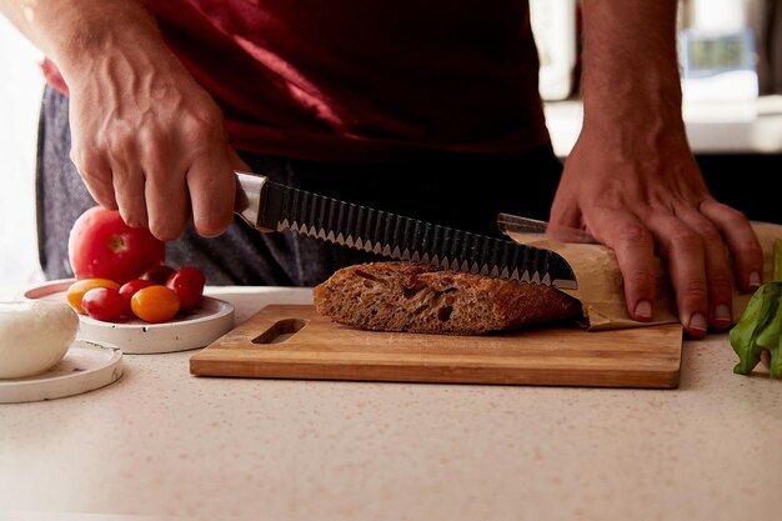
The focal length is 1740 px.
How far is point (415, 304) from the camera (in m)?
1.053
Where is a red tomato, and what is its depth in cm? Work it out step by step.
Pixel: (111, 246)
Endpoints: (69, 239), (164, 258)
Apparent span = sqrt((164 - 69)**2 + (258 - 239)**2) = 97 px
Physical span ~ 6.8 cm
Distance = focal length * physical span / apparent span = 1740 * 6.8 / 97 = 122.0 cm
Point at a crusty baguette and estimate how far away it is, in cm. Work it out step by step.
Pixel: (436, 300)
Endpoints: (314, 292), (579, 307)
Apparent span = sqrt((579 - 314)**2 + (307 - 292)**2) = 265 px
Physical span ~ 16.1 cm
Distance = focal length * physical span / apparent span = 1740 * 16.1 / 265 = 105.7 cm
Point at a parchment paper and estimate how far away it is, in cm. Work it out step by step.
Pixel: (612, 290)
Endpoints: (515, 240), (770, 277)
Apparent span = sqrt((770 - 515)**2 + (277 - 240)**2) = 258 px
Physical span ~ 16.0 cm
Distance = focal length * physical span / apparent span = 1740 * 16.0 / 258 = 107.9 cm
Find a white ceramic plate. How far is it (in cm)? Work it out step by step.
Pixel: (144, 331)
Endpoints: (24, 294), (226, 331)
Apparent span = sqrt((226 - 24)**2 + (331 - 294)**2) = 205 px
Physical span ~ 12.6 cm
Distance = focal length * physical span / apparent span = 1740 * 12.6 / 205 = 106.9 cm
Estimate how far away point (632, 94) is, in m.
1.208
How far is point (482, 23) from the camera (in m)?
1.261
